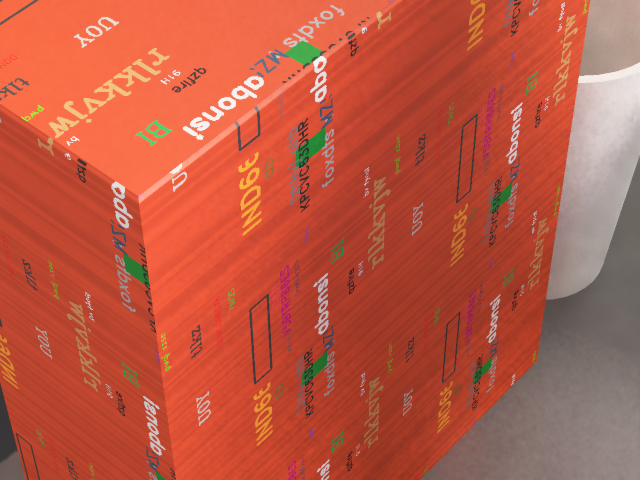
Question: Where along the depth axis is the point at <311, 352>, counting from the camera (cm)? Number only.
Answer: 39.4

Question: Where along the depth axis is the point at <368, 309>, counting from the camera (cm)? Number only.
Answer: 40.7

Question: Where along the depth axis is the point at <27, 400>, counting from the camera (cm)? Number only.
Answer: 40.9

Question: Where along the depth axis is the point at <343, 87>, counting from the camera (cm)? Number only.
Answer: 34.1

